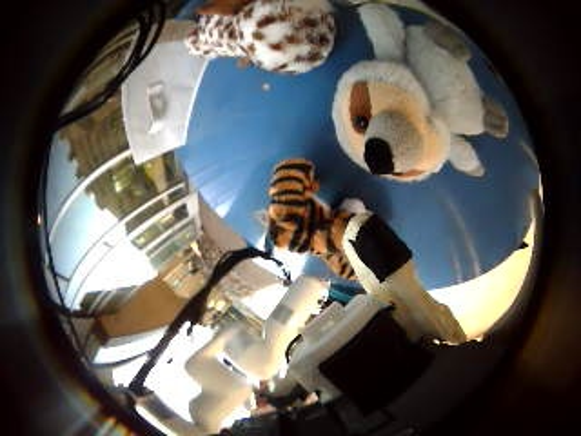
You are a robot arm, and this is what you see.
From where this photo was taken, how far away is the spot at pixel (x=260, y=137)?
Approximately 18.0 cm.
In this image, is the striped tiger at pixel (x=300, y=213) over 5.6 cm away from the camera?
Yes.
what depth is the spot at pixel (x=313, y=213) at
Approximately 12.3 cm.
Tell me the distance from the viewpoint to the round blue table at pixel (x=231, y=146).
Approximately 22.2 cm.
how far is it the round blue table at pixel (x=231, y=146) to the striped tiger at pixel (x=300, y=213)
Approximately 19.7 cm.
ok so the spot at pixel (x=187, y=133) and the spot at pixel (x=280, y=137), which one is further away from the camera in this shot
The spot at pixel (x=187, y=133).
how far the spot at pixel (x=187, y=133) from the spot at pixel (x=195, y=131)
Approximately 5.5 cm.
